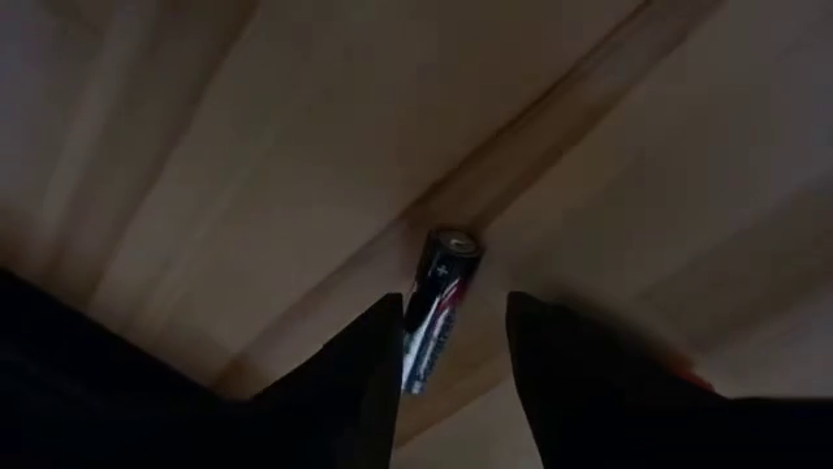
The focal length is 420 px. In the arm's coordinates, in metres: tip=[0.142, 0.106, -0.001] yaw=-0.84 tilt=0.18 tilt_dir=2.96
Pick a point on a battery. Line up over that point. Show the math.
Battery: at (437, 306)
Spot straight below the gripper: (458, 312)
Gap right in the picture ≈ -0.006 m
Gap up in the picture ≈ 0.004 m
Picture right, in the arm's axes = (cos(yaw), sin(yaw)) = (cos(-0.84), sin(-0.84)) = (0.667, -0.745)
Picture up, in the arm's axes = (-sin(yaw), cos(yaw)) = (0.745, 0.667)
Move = gap right × picture right + gap up × picture up = -0.006 × (0.667, -0.745) + 0.004 × (0.745, 0.667) = (-0.001, 0.007) m
Goal = tip + move = (0.142, 0.106) + (-0.001, 0.007) = (0.141, 0.113) m
Length of the move = √((-0.001)² + 0.007²) = 0.007 m
Lined up before the move (within 0.02 m)? 0.007 < 0.02, so yes
